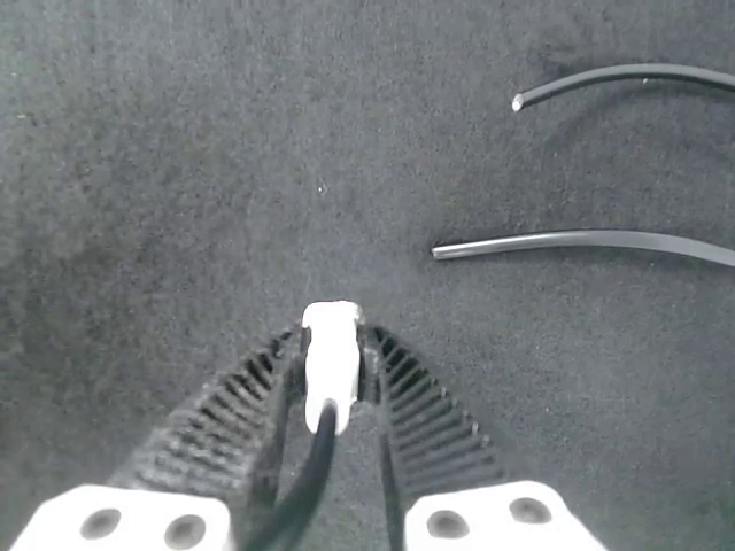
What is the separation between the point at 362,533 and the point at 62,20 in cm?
20.2

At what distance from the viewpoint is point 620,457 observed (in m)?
0.179

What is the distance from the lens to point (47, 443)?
19.1 centimetres

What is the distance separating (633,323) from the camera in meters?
0.172

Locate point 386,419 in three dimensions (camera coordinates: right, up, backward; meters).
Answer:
(0.005, -0.028, -0.096)

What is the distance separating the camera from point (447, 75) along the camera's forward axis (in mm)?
165

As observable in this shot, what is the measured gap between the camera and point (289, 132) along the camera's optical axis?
0.170 meters

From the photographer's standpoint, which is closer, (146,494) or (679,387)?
(146,494)

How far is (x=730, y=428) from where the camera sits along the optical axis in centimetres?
17.5

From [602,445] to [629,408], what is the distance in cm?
1.6

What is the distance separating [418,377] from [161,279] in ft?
0.360

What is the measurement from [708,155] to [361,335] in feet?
0.415

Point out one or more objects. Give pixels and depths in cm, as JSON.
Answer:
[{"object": "small white plug", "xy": [331, 357], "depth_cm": 11.6}]

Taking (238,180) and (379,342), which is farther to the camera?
(238,180)

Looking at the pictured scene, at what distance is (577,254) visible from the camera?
0.170 m

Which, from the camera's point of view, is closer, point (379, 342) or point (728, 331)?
point (379, 342)

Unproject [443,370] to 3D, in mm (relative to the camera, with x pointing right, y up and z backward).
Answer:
(28, -35, -178)

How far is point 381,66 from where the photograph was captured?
0.165 meters
